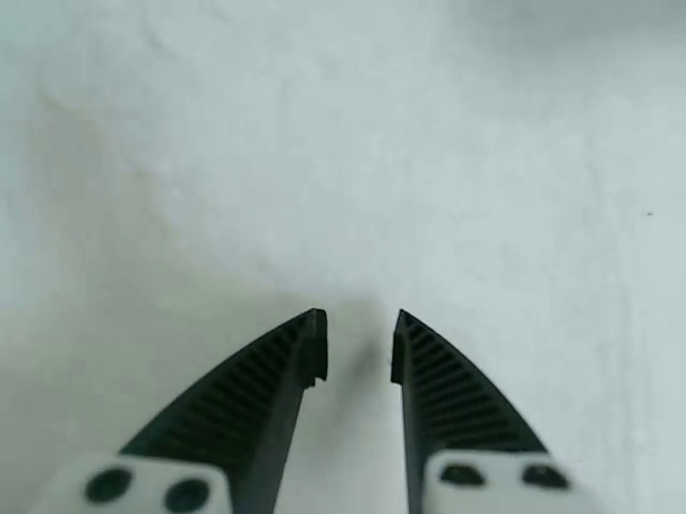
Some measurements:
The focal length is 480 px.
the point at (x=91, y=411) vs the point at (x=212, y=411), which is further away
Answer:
The point at (x=91, y=411)
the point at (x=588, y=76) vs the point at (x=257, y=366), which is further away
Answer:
The point at (x=588, y=76)
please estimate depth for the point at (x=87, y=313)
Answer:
13.7 cm
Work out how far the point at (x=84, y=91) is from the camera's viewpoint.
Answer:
14.1 cm
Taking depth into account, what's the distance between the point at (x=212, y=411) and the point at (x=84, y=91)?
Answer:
10.5 cm
